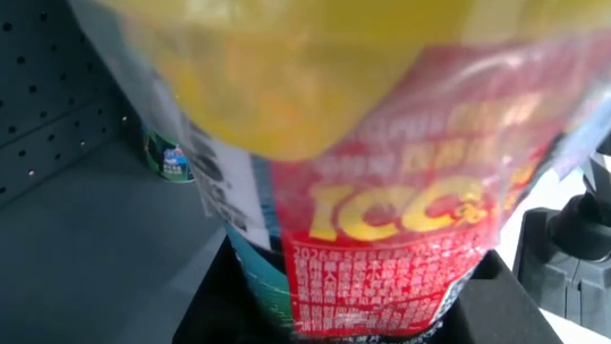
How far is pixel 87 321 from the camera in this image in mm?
251

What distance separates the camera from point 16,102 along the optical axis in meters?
0.261

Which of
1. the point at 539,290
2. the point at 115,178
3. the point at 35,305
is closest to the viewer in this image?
the point at 35,305

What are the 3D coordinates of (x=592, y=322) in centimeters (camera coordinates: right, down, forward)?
(36.0, 18.9, 44.1)

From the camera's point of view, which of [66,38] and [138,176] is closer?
[66,38]

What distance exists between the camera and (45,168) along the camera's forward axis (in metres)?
0.306

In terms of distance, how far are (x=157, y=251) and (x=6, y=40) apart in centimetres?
17.4

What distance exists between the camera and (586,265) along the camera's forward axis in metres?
0.509

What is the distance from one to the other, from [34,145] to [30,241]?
2.86 inches

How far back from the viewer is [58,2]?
0.257m

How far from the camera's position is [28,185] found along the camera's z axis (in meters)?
0.298

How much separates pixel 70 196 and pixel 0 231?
5.2cm

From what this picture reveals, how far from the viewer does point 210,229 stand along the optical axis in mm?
332

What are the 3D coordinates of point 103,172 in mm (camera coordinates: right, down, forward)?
(-183, 0, 339)

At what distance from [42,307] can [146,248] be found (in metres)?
0.077

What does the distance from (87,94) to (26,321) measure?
0.176m

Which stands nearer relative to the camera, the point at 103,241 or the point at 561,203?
the point at 103,241

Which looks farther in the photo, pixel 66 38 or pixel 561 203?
pixel 561 203

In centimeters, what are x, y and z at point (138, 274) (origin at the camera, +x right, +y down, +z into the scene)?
(-12.8, 7.9, 28.5)

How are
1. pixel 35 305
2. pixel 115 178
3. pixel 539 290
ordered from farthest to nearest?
pixel 539 290, pixel 115 178, pixel 35 305

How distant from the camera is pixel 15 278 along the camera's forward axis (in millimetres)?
256

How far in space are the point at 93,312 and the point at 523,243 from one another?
0.526 metres

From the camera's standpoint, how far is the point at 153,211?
1.071 ft
